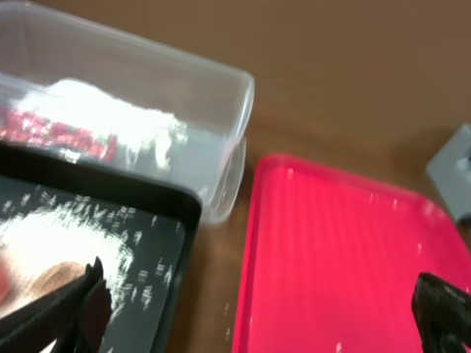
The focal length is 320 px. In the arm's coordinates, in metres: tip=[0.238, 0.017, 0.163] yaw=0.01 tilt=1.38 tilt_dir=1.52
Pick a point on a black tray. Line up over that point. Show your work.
Black tray: pixel (24, 171)
Where the gripper would land: below the picture
Gap right in the picture ≈ -0.189 m
Gap up in the picture ≈ 0.187 m
Picture right, in the arm's axes = (cos(yaw), sin(yaw)) = (cos(0.01), sin(0.01)) = (1.000, 0.010)
Picture up, in the arm's axes = (-sin(yaw), cos(yaw)) = (-0.010, 1.000)
Move = gap right × picture right + gap up × picture up = -0.189 × (1.000, 0.010) + 0.187 × (-0.010, 1.000) = (-0.191, 0.185) m
New position = tip + move = (0.238, 0.017) + (-0.191, 0.185) = (0.047, 0.202) m
Length of the move = √((-0.191)² + 0.185²) = 0.266 m
Already lined up (within 0.02 m)? 0.266 ≥ 0.02, so no
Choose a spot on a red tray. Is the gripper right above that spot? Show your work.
Red tray: pixel (346, 233)
Where the gripper would land: below the picture
Gap right in the picture ≈ 0.164 m
Gap up in the picture ≈ 0.215 m
Picture right, in the arm's axes = (cos(yaw), sin(yaw)) = (cos(0.01), sin(0.01)) = (1.000, 0.010)
Picture up, in the arm's axes = (-sin(yaw), cos(yaw)) = (-0.010, 1.000)
Move = gap right × picture right + gap up × picture up = 0.164 × (1.000, 0.010) + 0.215 × (-0.010, 1.000) = (0.162, 0.217) m
New position = tip + move = (0.238, 0.017) + (0.162, 0.217) = (0.400, 0.234) m
Length of the move = √(0.162² + 0.217²) = 0.271 m
Lined up (within 0.02 m)? 0.271 ≥ 0.02, so no
